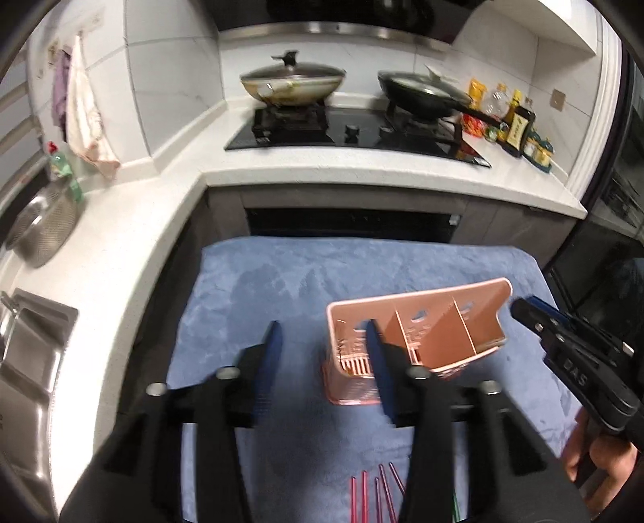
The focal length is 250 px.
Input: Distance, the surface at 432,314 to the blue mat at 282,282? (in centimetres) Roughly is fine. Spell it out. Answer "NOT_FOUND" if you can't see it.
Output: Twenty-three centimetres.
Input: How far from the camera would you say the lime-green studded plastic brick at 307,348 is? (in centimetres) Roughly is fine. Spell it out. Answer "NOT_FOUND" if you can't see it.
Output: NOT_FOUND
